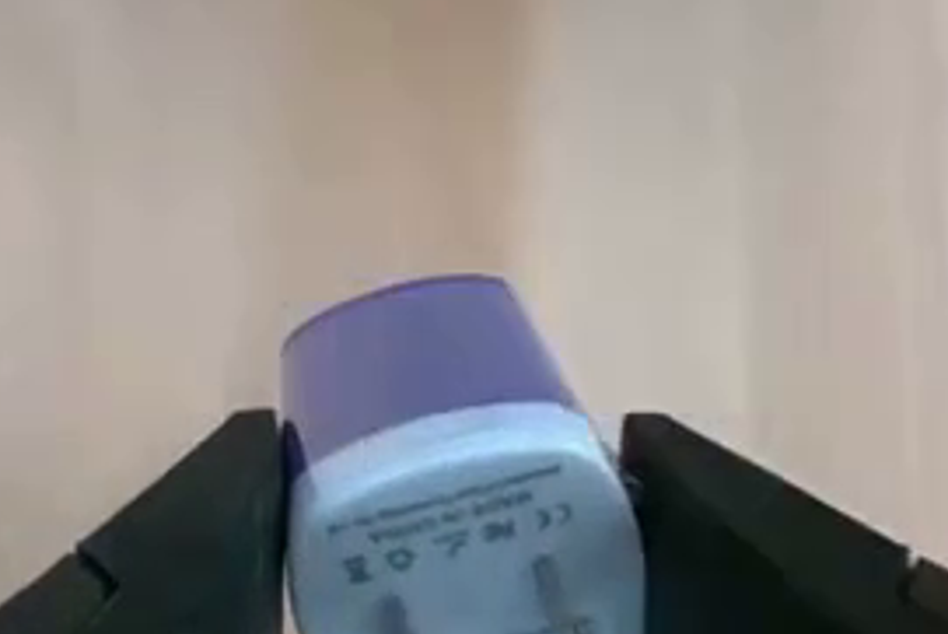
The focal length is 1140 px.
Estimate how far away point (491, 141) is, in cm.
20.0
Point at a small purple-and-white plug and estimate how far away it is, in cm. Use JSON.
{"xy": [425, 506], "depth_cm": 8.8}
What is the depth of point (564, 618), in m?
0.09
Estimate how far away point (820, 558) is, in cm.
7.4
